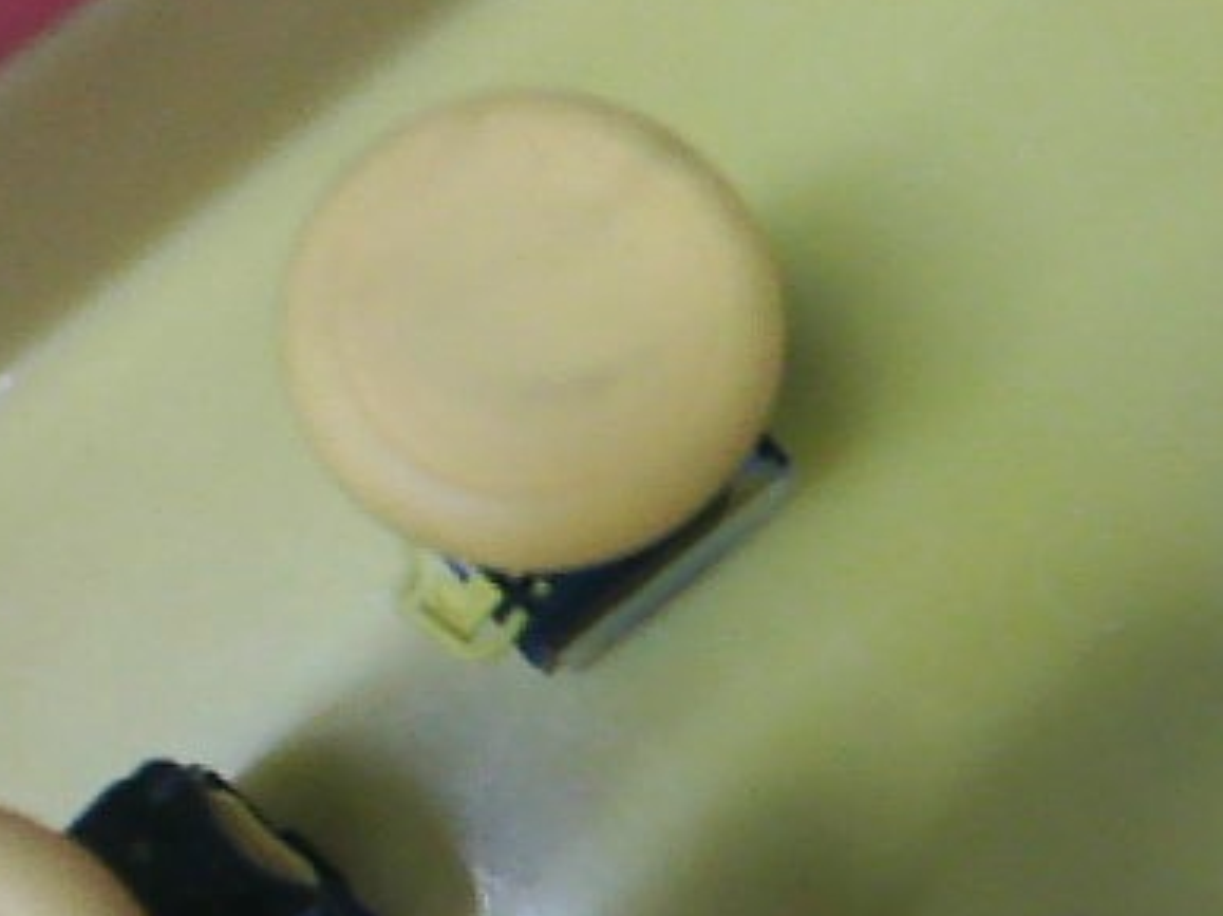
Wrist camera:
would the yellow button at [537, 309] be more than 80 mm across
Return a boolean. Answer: False
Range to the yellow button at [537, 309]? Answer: Approximately 119 mm
